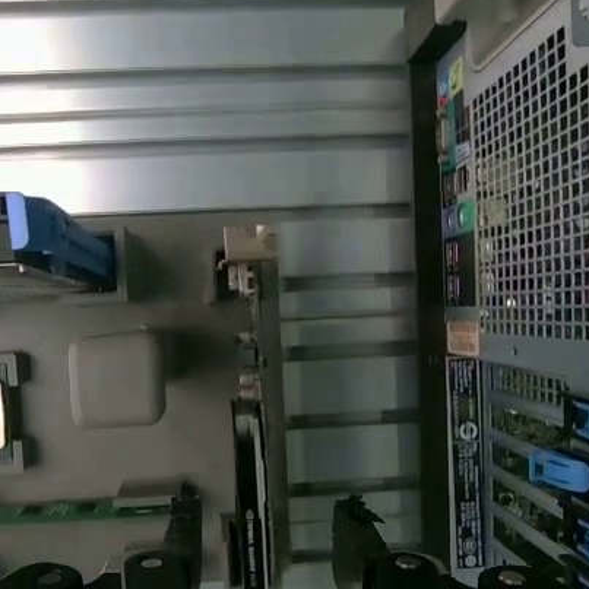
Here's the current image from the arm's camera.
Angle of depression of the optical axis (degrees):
83
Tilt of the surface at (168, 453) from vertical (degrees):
89
